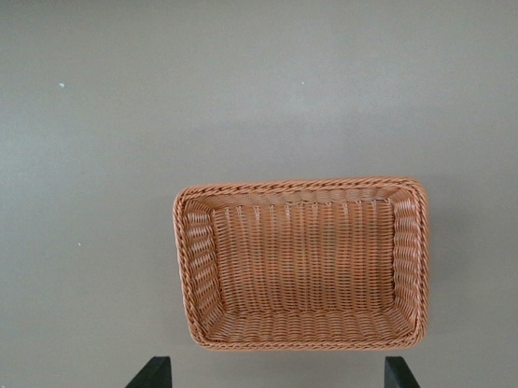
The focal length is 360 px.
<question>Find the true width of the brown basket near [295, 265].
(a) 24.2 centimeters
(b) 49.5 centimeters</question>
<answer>(a) 24.2 centimeters</answer>
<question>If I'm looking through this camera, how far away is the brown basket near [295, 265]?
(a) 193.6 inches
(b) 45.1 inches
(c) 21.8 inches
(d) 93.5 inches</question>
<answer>(c) 21.8 inches</answer>
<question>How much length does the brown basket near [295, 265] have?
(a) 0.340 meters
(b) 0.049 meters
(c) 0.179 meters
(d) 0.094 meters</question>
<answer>(a) 0.340 meters</answer>
